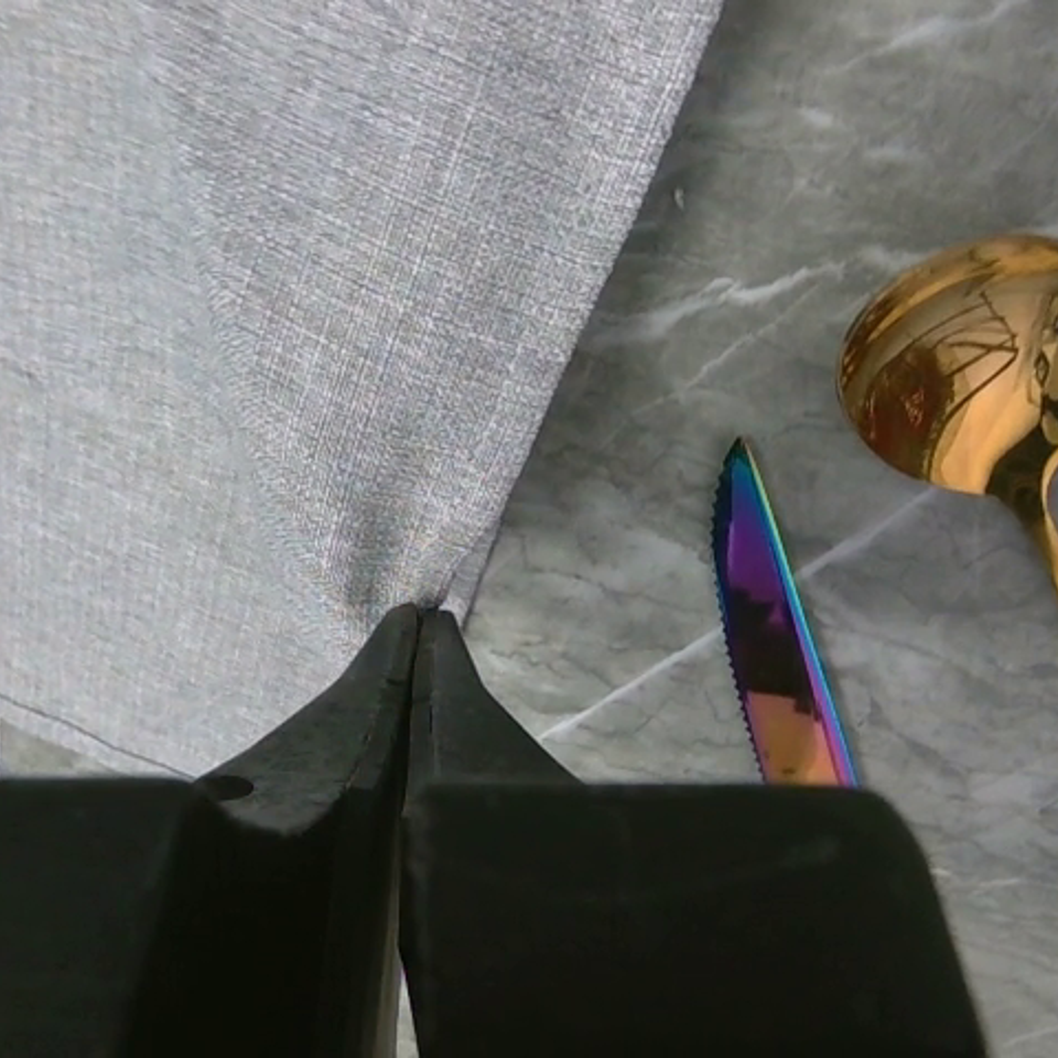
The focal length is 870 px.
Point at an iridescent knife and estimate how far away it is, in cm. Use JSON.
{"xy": [783, 693], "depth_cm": 18.7}
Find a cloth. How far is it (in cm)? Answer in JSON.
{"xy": [157, 318], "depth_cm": 18.7}
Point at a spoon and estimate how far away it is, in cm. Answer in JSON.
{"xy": [975, 375], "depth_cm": 12.8}
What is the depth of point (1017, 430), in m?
0.139
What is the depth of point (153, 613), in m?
0.234
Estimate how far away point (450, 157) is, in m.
0.144
